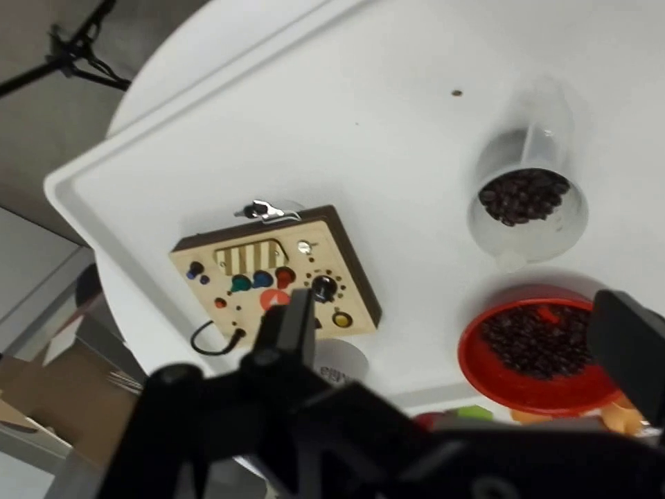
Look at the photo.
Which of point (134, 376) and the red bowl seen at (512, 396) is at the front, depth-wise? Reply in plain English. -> Of point (134, 376) and the red bowl seen at (512, 396), the camera is closer to the red bowl seen at (512, 396).
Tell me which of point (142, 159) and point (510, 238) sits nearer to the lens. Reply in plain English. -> Comparing point (142, 159) and point (510, 238), the smaller distance from the camera belongs to point (510, 238).
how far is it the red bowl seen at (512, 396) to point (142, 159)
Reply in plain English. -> Going straight from the red bowl seen at (512, 396) to point (142, 159) covers 46.6cm.
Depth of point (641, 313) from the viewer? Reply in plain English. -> From the viewpoint of this photo, point (641, 313) is 13.4cm away.
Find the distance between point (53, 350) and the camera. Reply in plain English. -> The distance from the camera to point (53, 350) is 105.7cm.
